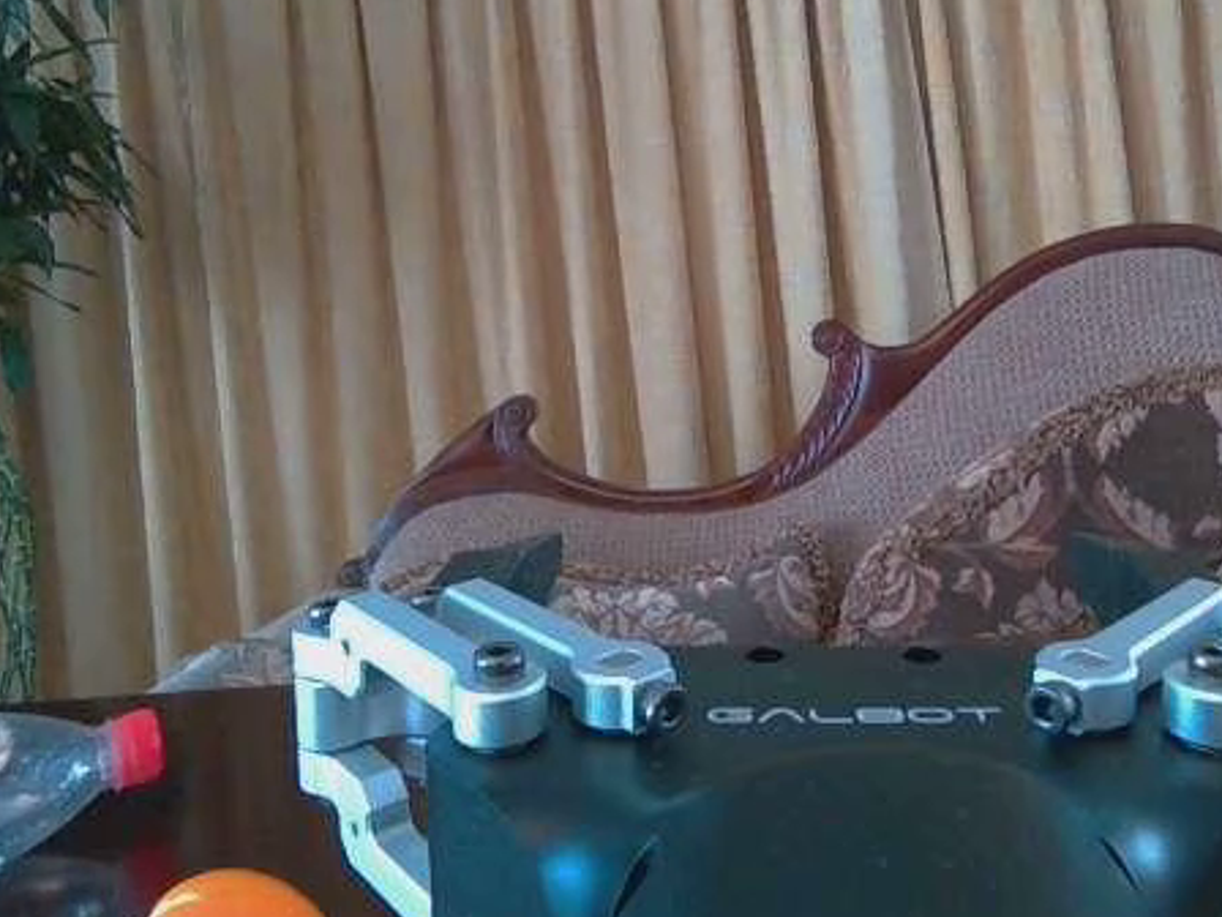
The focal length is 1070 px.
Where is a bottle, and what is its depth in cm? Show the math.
Location: (17, 781)
Opposite edges: (11, 713), (39, 844)
Size in the image = √((39 − 11)² + (844 − 713)²) = 134 px
Physical size ≈ 5.7 cm
Distance from the camera = focal length × physical size / size in the image = 1070 × 5.7 / 134 = 45.5 cm
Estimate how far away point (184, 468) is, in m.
2.42
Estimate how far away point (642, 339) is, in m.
2.35
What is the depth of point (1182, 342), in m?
1.67
